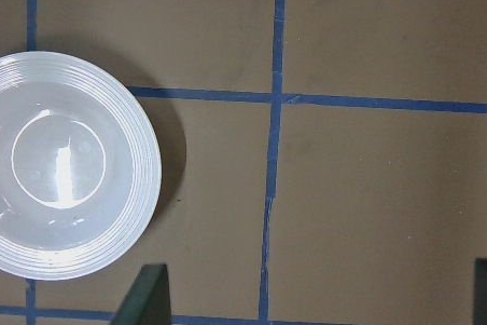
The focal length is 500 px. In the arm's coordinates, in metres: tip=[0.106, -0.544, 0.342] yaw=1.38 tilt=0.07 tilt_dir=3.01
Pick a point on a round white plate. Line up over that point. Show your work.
Round white plate: pixel (47, 164)
Going straight down, the gripper lands at: (296, 136)
Error right in the picture ≈ -0.251 m
Error up in the picture ≈ -0.022 m
Picture right, in the arm's axes = (cos(yaw), sin(yaw)) = (cos(1.38), sin(1.38)) = (0.190, 0.982)
Picture up, in the arm's axes = (-sin(yaw), cos(yaw)) = (-0.982, 0.190)
Move = error right × picture right + error up × picture up = -0.251 × (0.190, 0.982) + (-0.022) × (-0.982, 0.190) = (-0.026, -0.251) m
New position = tip + move = (0.106, -0.544) + (-0.026, -0.251) = (0.080, -0.795) m
Distance to move = √((-0.026)² + (-0.251)²) = 0.252 m
Lined up before the move (within 0.02 m)? 0.252 ≥ 0.02, so no
